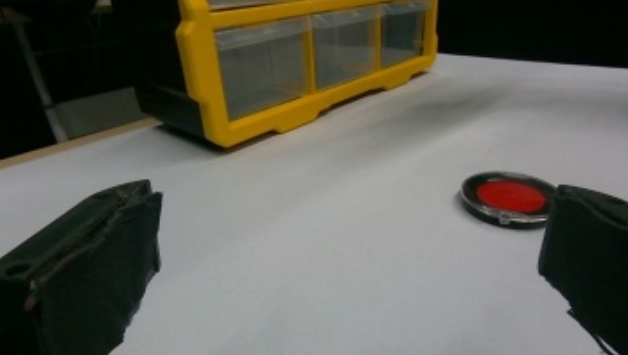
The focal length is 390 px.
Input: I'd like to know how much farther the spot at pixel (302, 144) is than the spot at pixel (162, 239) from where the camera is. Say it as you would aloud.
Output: One hundred twenty-five millimetres
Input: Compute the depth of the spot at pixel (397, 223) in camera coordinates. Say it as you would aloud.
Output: Two hundred forty-four millimetres
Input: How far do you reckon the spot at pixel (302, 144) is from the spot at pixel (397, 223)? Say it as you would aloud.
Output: One hundred fifty millimetres
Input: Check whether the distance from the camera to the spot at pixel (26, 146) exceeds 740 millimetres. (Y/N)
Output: Y
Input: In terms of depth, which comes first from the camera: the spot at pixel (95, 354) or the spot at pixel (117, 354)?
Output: The spot at pixel (95, 354)
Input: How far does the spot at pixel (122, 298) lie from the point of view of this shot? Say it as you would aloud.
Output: Seventy-seven millimetres
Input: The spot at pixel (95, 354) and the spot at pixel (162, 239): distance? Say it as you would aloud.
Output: One hundred eighty-two millimetres
